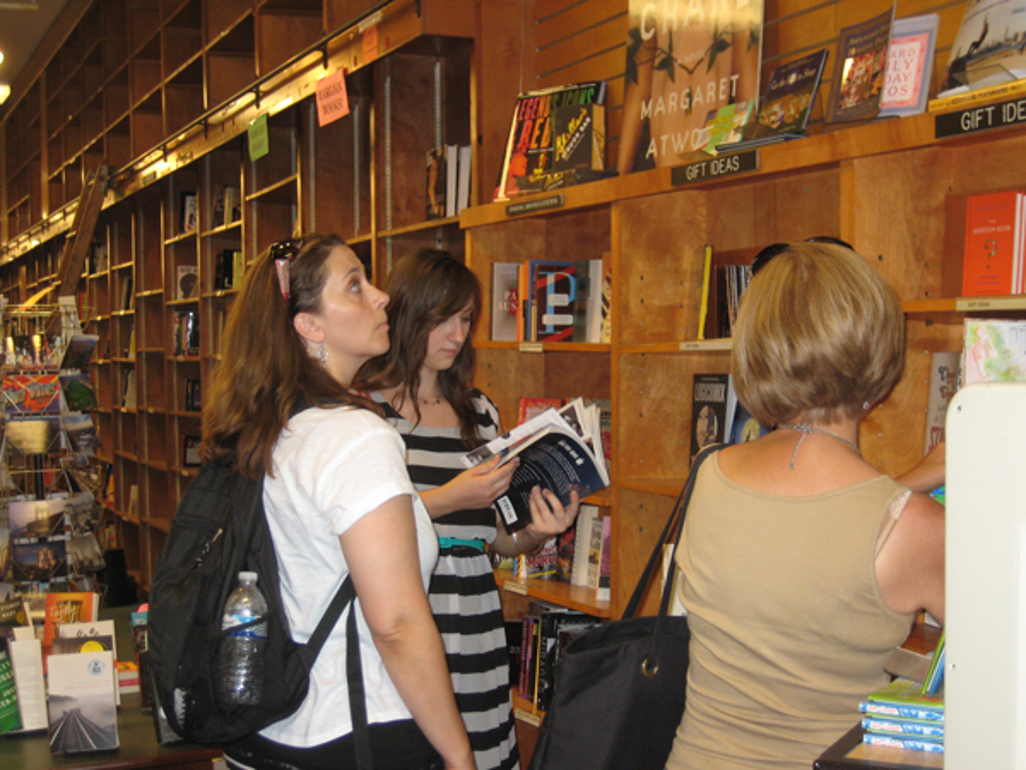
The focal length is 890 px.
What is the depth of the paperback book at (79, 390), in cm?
327.0
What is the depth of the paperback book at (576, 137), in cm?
275.0
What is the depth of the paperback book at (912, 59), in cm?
183.2
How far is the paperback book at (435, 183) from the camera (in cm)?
339.6
